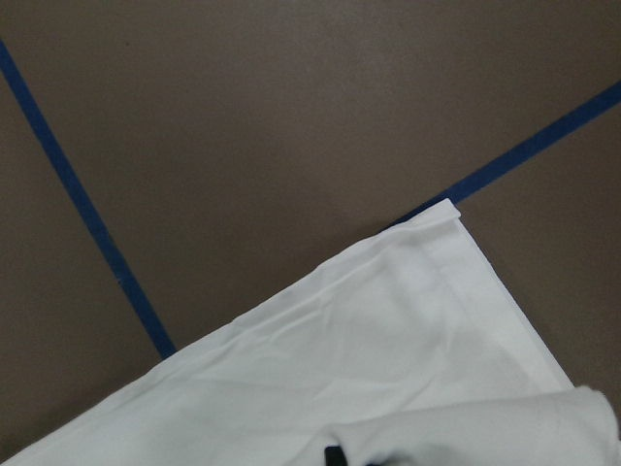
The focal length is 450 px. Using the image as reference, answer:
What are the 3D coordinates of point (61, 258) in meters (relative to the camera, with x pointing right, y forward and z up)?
(-0.148, 0.266, -0.016)

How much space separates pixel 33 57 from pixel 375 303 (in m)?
0.260

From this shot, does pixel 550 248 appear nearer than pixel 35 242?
Yes

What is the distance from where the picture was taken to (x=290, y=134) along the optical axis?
0.845 feet

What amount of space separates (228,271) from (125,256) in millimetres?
62

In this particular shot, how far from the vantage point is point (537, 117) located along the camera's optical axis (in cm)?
24.6

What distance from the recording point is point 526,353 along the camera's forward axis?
230mm

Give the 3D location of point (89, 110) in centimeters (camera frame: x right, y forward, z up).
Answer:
(-13.6, 27.5, 7.4)

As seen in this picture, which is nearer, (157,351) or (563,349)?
(563,349)

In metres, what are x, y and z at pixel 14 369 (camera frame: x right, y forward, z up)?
(-0.175, 0.263, -0.081)

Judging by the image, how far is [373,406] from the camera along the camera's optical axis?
23.8 cm

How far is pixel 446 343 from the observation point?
0.236 m

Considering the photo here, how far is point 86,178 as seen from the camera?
0.270 m

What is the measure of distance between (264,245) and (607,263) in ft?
0.601

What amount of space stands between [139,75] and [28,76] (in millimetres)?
73

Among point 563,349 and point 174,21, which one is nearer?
point 563,349

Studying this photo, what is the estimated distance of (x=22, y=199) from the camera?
27.2cm

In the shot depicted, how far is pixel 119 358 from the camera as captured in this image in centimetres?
25.7

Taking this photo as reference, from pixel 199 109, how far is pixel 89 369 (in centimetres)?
16.4

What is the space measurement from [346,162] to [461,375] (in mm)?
129

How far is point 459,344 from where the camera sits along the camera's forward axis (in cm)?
23.5
